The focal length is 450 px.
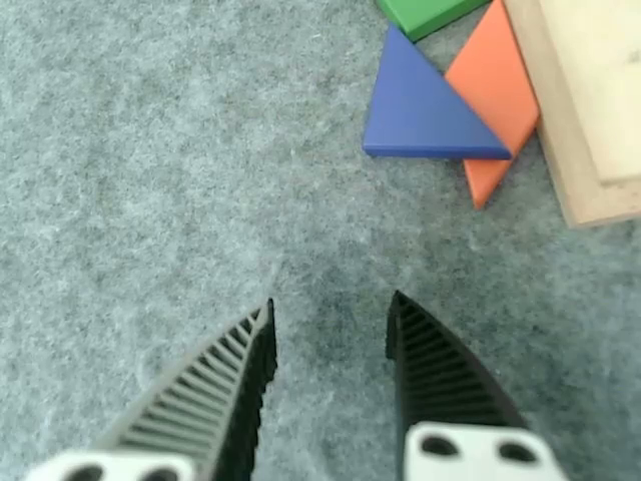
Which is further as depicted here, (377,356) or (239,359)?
(377,356)

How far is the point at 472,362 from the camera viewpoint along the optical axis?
93mm

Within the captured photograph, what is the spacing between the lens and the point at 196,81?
175mm

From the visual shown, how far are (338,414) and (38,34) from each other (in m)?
0.198

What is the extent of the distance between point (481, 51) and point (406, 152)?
1.71 inches

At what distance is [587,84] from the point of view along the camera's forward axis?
0.140 metres

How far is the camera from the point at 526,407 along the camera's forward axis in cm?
13.8

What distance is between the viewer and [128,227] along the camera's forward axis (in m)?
0.167

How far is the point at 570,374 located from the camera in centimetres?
13.8

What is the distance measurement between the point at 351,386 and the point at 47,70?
17.5 centimetres

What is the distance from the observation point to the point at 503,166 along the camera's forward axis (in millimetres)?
147

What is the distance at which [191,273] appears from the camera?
0.161 meters

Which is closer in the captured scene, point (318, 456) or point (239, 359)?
point (239, 359)

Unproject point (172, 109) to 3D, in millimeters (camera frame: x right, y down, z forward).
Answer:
(-52, -48, 173)

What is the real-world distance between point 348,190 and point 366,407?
0.071 meters

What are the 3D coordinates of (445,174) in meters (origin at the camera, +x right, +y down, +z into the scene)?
(0.045, -0.020, 0.152)

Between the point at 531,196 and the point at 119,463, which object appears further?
the point at 531,196
